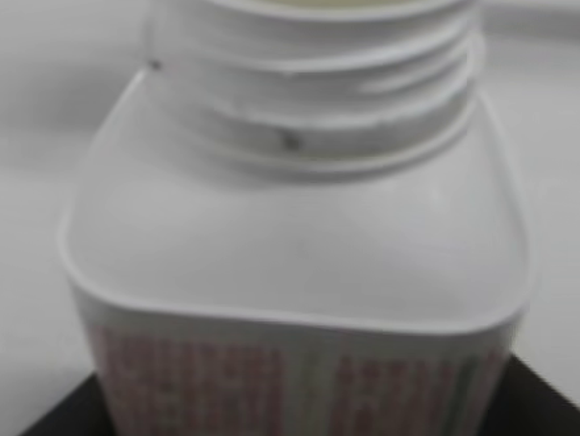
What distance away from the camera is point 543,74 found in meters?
0.277

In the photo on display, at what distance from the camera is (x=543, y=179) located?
0.722 feet

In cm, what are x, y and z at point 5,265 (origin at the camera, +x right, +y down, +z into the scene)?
(-7.6, 1.3, 17.6)

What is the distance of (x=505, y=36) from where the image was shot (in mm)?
307

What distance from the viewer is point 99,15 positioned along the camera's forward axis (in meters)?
0.301

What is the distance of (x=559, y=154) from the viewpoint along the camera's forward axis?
23.2 centimetres

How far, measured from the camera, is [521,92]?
0.265 m

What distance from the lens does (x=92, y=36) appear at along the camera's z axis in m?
0.285

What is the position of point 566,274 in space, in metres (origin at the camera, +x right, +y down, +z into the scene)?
(0.080, 0.016, 0.187)

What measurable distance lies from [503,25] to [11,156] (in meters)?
0.233

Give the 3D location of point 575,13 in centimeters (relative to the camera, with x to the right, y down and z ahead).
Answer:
(14.6, -10.5, 33.0)

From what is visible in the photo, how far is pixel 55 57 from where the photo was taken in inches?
10.60

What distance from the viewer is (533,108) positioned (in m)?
0.256
